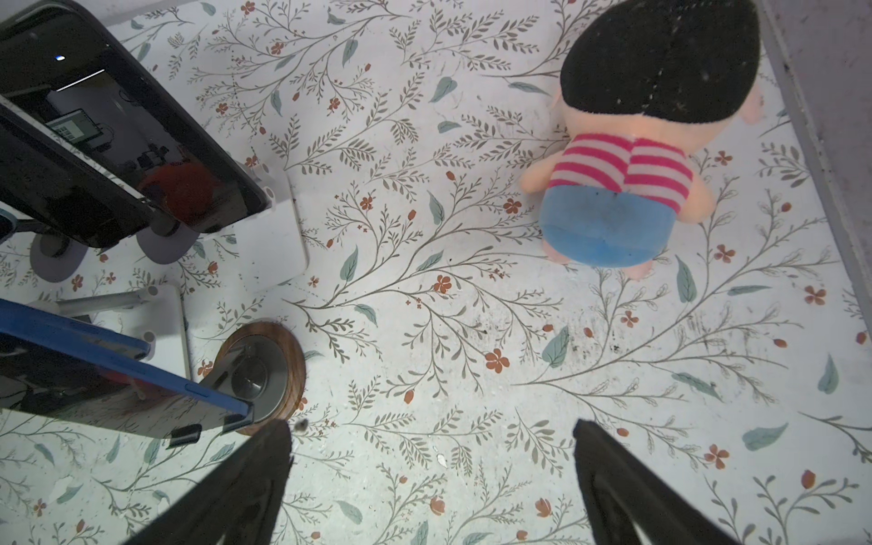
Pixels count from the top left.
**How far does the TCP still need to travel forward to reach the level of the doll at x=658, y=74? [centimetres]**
It's 14.4 cm.

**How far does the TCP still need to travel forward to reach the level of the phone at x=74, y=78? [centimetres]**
It's 13.6 cm.

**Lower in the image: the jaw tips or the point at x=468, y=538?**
In the image, the point at x=468, y=538 appears lower than the jaw tips.

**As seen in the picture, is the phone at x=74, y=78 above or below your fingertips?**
The phone at x=74, y=78 appears above the fingertips in the picture.

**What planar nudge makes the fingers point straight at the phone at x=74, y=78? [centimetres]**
The move is 19.8 cm left and 9.8 cm up.

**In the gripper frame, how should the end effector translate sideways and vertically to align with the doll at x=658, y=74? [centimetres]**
To center the doll at x=658, y=74 on the tool axis, the gripper moves 13.5 cm right and 10.0 cm up.

